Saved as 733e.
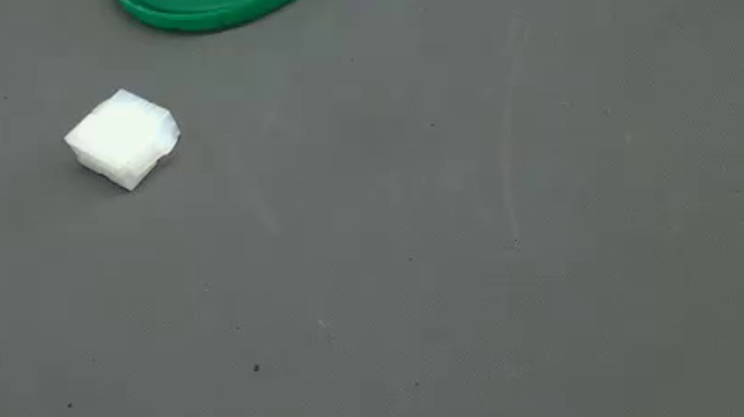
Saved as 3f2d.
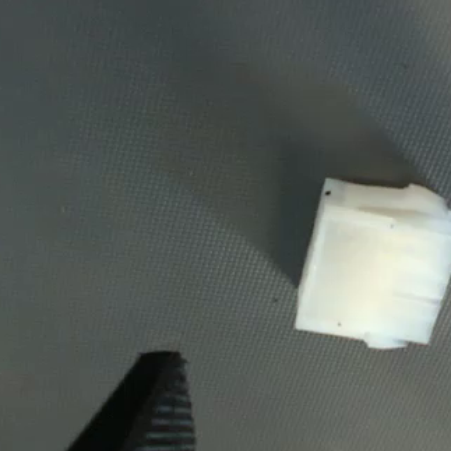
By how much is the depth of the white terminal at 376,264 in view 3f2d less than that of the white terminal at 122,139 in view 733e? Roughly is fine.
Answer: 17 centimetres.
